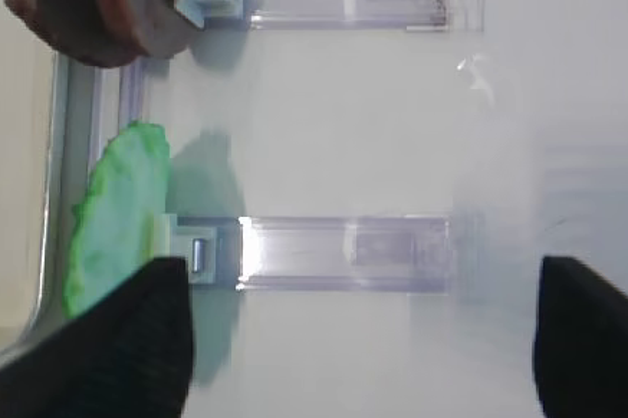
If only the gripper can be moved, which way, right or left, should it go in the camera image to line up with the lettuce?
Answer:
left
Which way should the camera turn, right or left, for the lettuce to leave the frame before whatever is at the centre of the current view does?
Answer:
right
